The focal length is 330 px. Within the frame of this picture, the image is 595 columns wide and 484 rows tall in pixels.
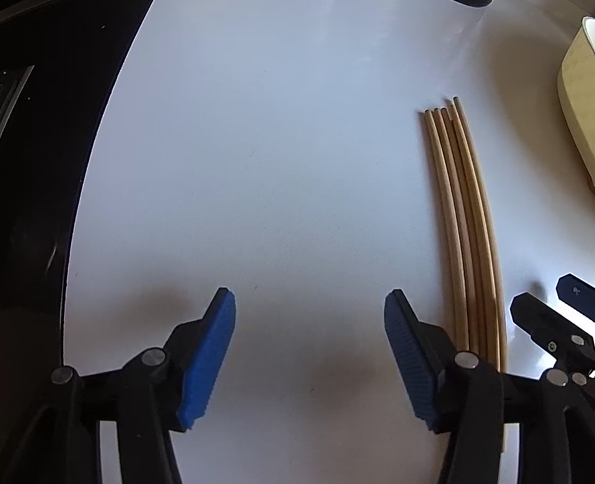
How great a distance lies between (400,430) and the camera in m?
0.142

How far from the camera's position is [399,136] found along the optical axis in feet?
0.628

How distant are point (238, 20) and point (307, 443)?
0.940 ft

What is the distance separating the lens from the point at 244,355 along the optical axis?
5.84 inches

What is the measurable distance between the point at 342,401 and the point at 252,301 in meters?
0.066

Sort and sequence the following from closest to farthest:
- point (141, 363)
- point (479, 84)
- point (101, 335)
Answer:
point (141, 363), point (101, 335), point (479, 84)

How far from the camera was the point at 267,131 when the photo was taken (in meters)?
0.184

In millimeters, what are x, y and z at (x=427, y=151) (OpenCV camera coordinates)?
(83, -56, 190)

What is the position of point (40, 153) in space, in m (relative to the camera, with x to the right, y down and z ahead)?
(-0.178, -0.055, 0.167)

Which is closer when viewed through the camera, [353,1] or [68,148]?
[68,148]

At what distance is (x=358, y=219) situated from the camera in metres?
0.173

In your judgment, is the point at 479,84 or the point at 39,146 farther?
the point at 479,84

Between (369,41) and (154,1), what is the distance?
198mm

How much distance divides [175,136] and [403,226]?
0.467 ft

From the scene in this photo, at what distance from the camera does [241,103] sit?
0.188 m

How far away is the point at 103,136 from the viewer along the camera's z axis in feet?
0.570

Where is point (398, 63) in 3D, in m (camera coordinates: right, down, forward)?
(0.076, -0.134, 0.212)

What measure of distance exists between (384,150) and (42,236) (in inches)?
8.54

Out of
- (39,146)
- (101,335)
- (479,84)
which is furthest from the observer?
(479,84)

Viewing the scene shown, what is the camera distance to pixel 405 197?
179mm

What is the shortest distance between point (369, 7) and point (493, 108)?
0.468 feet

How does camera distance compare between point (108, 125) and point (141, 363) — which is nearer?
point (141, 363)

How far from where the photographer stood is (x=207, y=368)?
0.089 meters
